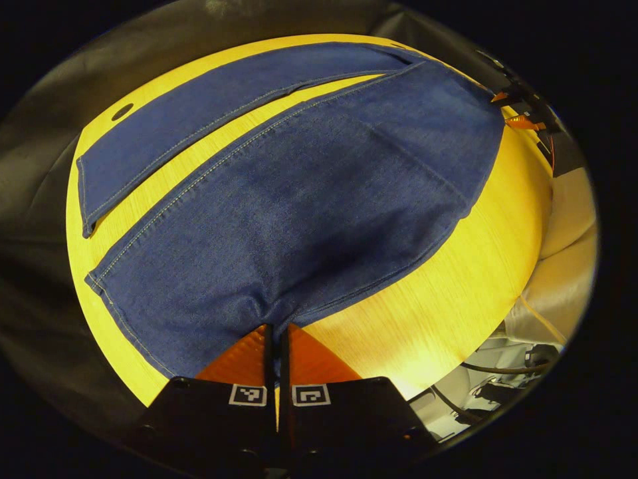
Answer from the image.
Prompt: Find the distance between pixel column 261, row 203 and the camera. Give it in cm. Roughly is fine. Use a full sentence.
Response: Pixel column 261, row 203 sits 14 centimeters from the camera.

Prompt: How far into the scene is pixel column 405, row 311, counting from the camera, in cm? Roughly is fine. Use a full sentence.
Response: Pixel column 405, row 311 has a depth from the camera of 14 centimeters.

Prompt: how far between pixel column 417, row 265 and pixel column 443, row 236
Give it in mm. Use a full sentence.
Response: distance from pixel column 417, row 265 to pixel column 443, row 236 is roughly 37 millimeters

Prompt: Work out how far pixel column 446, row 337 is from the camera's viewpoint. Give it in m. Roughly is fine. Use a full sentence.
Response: From the lens, pixel column 446, row 337 is about 0.13 meters away.

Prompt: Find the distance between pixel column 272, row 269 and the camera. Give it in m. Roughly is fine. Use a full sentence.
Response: Pixel column 272, row 269 is at a depth of 0.13 meters.

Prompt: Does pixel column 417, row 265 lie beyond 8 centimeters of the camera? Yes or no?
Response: yes

